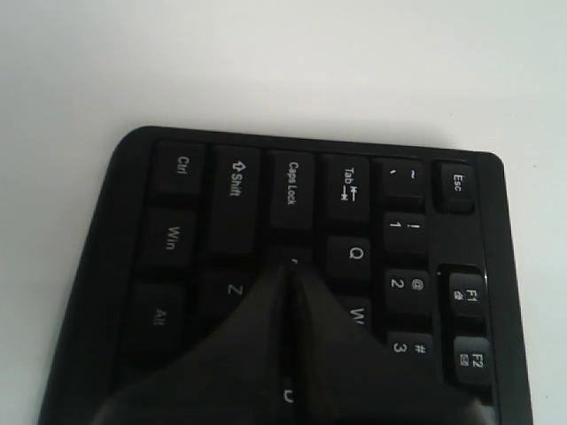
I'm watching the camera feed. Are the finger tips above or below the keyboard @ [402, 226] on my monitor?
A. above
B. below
B
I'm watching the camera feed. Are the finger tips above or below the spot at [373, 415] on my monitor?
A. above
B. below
A
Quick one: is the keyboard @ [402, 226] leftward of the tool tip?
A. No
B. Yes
A
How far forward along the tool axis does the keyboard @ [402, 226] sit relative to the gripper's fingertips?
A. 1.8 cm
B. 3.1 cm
B
